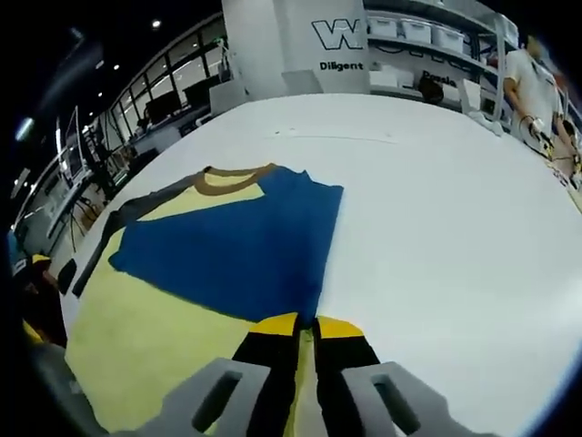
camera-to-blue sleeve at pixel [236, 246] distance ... 16cm
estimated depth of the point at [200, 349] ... 11cm
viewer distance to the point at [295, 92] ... 149cm
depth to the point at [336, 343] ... 8cm
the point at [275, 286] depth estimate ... 13cm
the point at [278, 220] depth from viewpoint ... 17cm
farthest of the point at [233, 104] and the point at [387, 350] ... the point at [233, 104]
